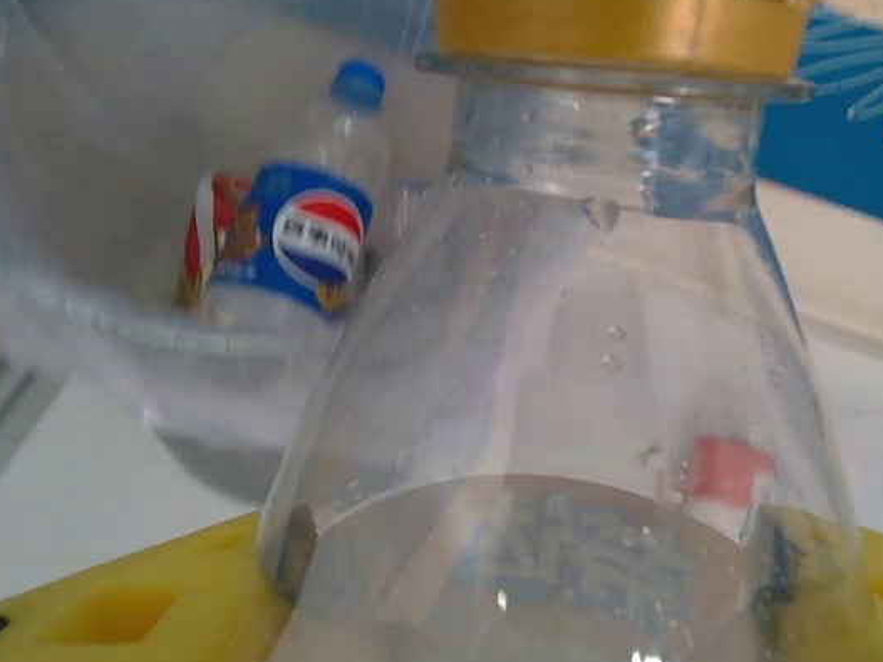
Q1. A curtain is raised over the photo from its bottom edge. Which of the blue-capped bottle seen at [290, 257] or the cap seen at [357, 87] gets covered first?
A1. The blue-capped bottle

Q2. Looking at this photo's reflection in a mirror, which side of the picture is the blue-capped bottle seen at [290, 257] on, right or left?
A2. Right

